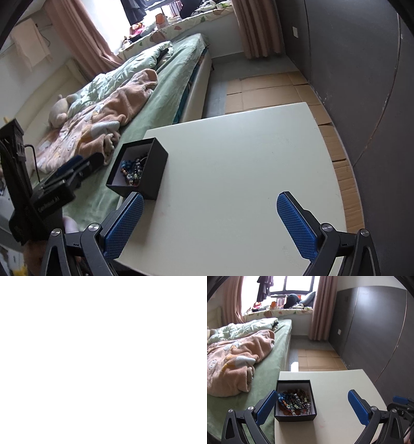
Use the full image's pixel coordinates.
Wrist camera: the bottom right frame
Prompt: what depth is point [321, 418] at
A. 37.6 centimeters B. 11.1 centimeters C. 69.1 centimeters D. 20.4 centimeters
Response: D

Prompt: For this image, determine the depth of the black box at [295, 401].
A. 40.3 centimeters B. 11.6 centimeters C. 21.6 centimeters D. 6.2 centimeters
Response: C

Prompt: How much more distant than point [287, 413] is point [374, 328]?
A. 69.1 centimeters B. 43.0 centimeters
Response: B

Prompt: Is point [346, 401] out past 57 centimeters from the camera?
A. Yes B. No
Response: B

Prompt: Depth of point [344, 433] from the viewer?
A. 27.2 centimeters B. 16.1 centimeters
Response: B

Prompt: Compute the depth of point [330, 310] in camera coordinates.
A. 139.5 centimeters B. 63.5 centimeters C. 28.9 centimeters
Response: A

Prompt: Tell me the distance between the camera and point [251, 365].
A. 30.1 centimeters B. 16.8 centimeters C. 5.2 centimeters D. 9.3 centimeters
Response: A

Prompt: Taking depth into account, what's the distance between the black box at [295, 401] and point [321, 418]?
A. 27.1 centimeters B. 46.0 centimeters C. 9.4 centimeters D. 15.9 centimeters
Response: C

